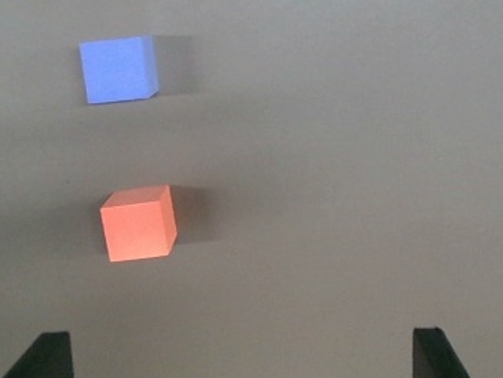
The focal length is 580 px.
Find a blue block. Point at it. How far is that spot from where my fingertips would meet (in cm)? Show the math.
Where the fingertips would meet: pixel (243, 339), depth ~ 16.4 cm
Blue block: pixel (120, 70), depth ~ 55.6 cm
Ahead = object depth - fingertip depth = 55.6 - 16.4 = 39.2 cm
Right of the fingertips ~ -14.4 cm
Down from the fingertips ~ -11.6 cm
Straight-line distance = sqrt(ahead**2 + right**2 + down**2) = sqrt(39.2**2 + (-14.4)**2 + (-11.6)**2) = 43.3 cm
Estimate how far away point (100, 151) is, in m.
0.635
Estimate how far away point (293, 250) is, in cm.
66.4
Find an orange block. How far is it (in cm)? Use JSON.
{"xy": [139, 224], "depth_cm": 59.1}
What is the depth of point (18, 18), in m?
0.604
